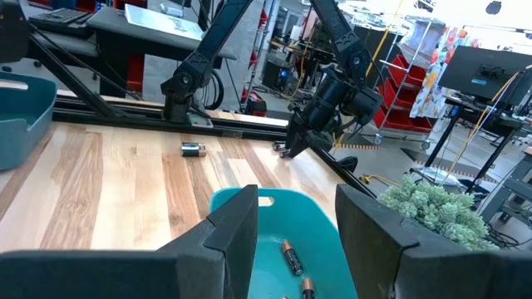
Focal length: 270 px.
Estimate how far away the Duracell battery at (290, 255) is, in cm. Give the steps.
Physical size ≈ 4.9 cm
Edges: (283, 241), (300, 274)
Size in the image = √((300 − 283)² + (274 − 241)²) = 37 px
Depth = focal length × physical size ÷ size in the image = 270 × 4.9 ÷ 37 = 35.8 cm
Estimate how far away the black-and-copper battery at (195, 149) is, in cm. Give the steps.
Physical size ≈ 4.8 cm
Edges: (181, 149), (205, 150)
Size in the image = √((205 − 181)² + (150 − 149)²) = 24 px
Depth = focal length × physical size ÷ size in the image = 270 × 4.8 ÷ 24 = 54.0 cm
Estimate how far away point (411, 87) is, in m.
3.56
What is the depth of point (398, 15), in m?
3.68
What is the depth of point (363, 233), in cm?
8.3
